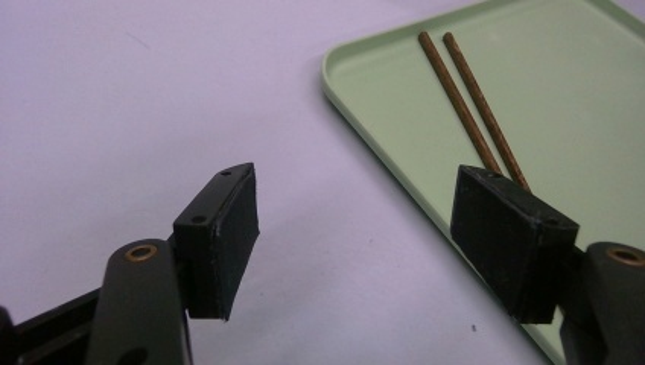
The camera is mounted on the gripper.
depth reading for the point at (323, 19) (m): 0.258
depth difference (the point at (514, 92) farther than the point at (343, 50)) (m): 0.035
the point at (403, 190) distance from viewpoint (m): 0.192
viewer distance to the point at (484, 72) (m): 0.260
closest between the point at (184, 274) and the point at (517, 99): point at (184, 274)
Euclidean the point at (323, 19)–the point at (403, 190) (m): 0.156
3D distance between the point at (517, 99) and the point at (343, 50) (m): 0.142
